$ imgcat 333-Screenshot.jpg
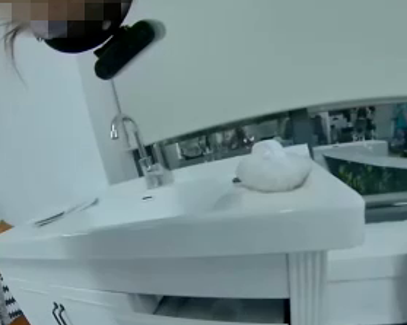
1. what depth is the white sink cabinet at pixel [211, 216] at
234 millimetres.
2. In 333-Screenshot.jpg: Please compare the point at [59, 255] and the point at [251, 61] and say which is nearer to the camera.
The point at [59, 255].
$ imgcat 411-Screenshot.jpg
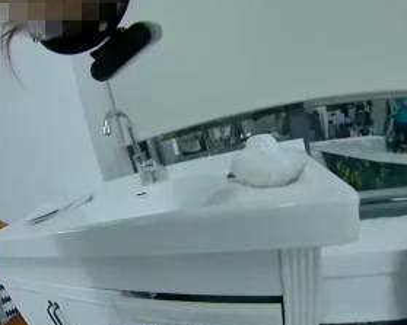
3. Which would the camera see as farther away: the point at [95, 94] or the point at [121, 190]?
The point at [95, 94].
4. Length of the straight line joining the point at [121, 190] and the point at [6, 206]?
1187 millimetres.
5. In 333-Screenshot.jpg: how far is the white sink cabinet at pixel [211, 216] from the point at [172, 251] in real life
71 millimetres.
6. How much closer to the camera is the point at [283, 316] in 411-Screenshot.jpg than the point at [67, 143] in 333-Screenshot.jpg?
710 millimetres.
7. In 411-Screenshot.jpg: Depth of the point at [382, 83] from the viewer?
689 millimetres.
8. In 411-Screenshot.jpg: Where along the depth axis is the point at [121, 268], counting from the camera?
323 millimetres.
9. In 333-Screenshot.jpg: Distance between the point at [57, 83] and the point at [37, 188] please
608 millimetres.
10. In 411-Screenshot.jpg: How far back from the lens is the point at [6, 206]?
1250 millimetres.
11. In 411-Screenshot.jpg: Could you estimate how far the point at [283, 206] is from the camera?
199 millimetres.
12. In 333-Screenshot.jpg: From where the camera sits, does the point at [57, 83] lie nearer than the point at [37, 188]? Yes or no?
Yes.
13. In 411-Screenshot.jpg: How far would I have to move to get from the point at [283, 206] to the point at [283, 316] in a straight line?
186 millimetres.
